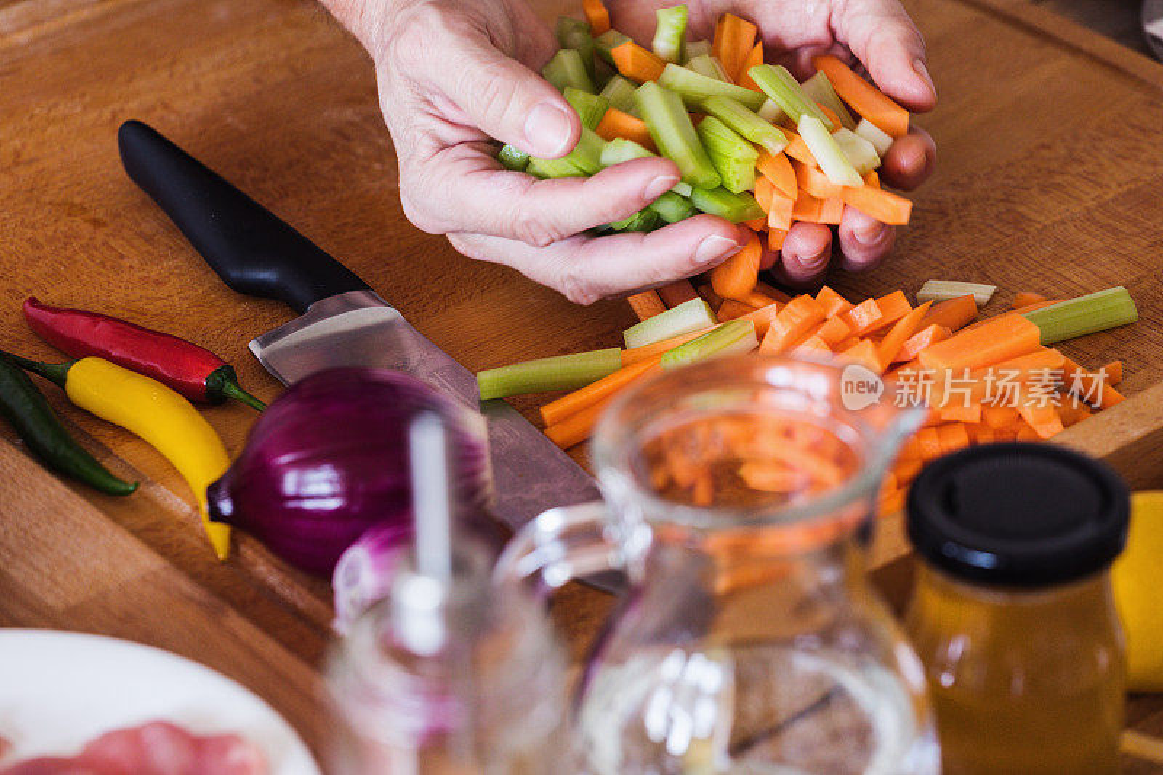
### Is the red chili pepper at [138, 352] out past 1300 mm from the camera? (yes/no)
no

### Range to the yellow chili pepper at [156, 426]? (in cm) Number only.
72.2

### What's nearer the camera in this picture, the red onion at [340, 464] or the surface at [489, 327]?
red onion at [340, 464]

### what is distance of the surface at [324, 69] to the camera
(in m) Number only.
0.976

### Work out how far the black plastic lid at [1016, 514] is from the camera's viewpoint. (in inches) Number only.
20.6

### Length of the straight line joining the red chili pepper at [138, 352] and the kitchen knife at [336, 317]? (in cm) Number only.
7.7

